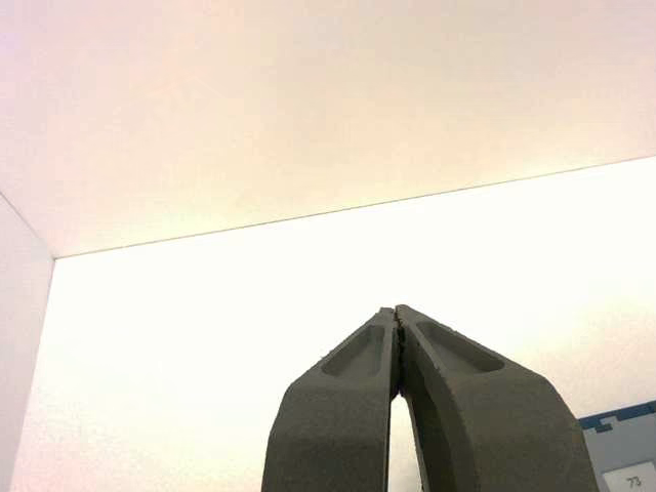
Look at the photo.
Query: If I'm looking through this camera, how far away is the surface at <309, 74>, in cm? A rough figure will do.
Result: That's 50 centimetres.
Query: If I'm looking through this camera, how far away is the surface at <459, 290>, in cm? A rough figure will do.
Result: That's 57 centimetres.
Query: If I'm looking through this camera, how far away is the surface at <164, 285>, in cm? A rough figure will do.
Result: That's 60 centimetres.
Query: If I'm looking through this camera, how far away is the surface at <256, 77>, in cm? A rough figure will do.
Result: That's 49 centimetres.
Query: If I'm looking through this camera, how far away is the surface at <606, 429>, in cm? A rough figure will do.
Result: That's 39 centimetres.
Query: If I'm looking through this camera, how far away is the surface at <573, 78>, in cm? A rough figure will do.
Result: That's 56 centimetres.
